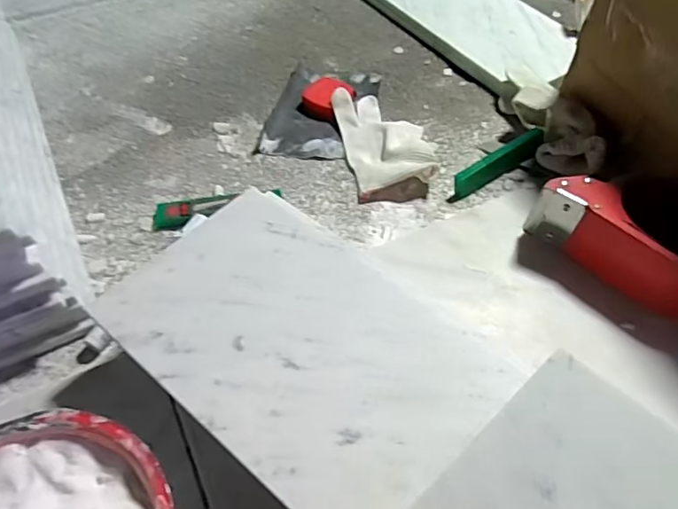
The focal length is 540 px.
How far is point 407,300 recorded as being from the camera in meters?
0.376

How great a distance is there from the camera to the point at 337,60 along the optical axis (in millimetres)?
682

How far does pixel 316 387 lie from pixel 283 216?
145mm

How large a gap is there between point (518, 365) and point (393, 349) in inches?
3.16

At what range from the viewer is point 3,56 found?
564 mm

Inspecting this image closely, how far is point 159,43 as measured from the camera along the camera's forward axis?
70.7cm

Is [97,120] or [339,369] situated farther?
[97,120]

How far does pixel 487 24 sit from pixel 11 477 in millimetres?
685

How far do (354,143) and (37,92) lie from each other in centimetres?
37.7

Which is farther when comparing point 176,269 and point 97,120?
point 97,120

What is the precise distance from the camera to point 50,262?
399 millimetres

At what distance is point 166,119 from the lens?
0.612 m

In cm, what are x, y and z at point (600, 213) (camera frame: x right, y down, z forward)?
(20.9, -3.3, 41.4)

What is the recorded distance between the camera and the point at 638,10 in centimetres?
45.0

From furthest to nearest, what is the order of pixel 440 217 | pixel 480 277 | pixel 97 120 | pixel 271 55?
pixel 271 55 > pixel 97 120 > pixel 440 217 > pixel 480 277

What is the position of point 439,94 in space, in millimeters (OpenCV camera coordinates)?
(120, -191, 631)

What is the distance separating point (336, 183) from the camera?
21.27 inches

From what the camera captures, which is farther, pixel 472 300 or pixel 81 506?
pixel 472 300

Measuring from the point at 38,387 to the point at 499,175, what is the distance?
443 millimetres

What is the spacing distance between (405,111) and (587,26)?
20.4cm

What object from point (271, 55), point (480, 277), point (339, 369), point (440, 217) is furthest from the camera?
point (271, 55)

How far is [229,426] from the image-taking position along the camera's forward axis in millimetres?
318

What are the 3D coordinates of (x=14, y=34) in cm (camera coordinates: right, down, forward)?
(-40.7, -27.8, 70.6)
